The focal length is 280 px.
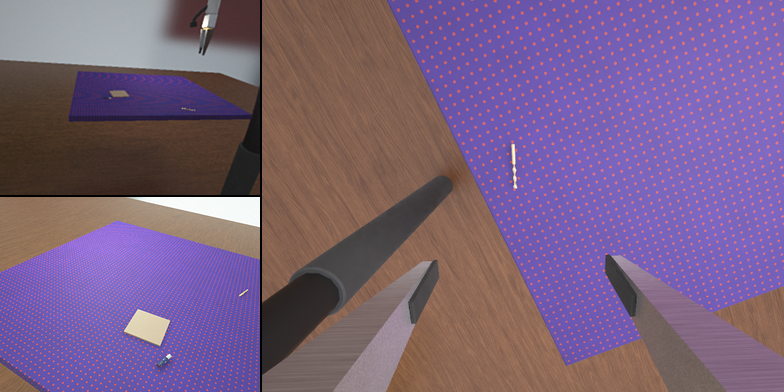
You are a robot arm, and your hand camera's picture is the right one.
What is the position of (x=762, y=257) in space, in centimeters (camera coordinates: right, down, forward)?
(39.5, 10.2, 46.6)

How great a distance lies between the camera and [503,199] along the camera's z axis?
0.43m

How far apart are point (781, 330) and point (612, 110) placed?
173.0 cm

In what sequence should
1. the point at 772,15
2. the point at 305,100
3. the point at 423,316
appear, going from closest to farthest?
the point at 772,15 → the point at 305,100 → the point at 423,316

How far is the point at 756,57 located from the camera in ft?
1.27

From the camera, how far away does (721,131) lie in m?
0.41

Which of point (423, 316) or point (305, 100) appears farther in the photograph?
point (423, 316)

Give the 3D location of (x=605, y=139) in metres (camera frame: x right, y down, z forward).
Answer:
(0.120, -0.082, 0.413)

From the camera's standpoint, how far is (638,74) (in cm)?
39.1

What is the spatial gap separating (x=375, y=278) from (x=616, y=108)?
1.31m

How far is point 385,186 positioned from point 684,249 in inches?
44.11

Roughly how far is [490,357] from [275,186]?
1.24m

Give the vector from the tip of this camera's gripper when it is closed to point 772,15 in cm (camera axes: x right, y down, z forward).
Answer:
(33.3, -27.1, 24.5)

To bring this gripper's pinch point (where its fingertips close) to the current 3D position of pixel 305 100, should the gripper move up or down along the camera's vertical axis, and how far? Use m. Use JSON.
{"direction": "up", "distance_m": 0.404}

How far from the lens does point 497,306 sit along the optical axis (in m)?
1.35

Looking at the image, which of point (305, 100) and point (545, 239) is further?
point (305, 100)

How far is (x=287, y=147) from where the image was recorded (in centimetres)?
114.0

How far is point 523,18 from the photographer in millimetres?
371

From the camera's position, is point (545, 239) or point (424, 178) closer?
point (545, 239)

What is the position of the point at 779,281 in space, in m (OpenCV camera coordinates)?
(0.433, 0.144, 0.478)

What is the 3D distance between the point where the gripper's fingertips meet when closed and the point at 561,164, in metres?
0.31

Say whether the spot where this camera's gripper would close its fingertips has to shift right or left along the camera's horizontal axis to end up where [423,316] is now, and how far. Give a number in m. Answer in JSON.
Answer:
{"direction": "left", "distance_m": 0.474}

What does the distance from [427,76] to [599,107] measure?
24.3 centimetres

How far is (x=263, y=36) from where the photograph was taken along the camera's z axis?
1.04m

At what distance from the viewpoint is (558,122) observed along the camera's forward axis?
40.5cm

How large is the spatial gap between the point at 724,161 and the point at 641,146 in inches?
5.14

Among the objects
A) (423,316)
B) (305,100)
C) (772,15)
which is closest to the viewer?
(772,15)
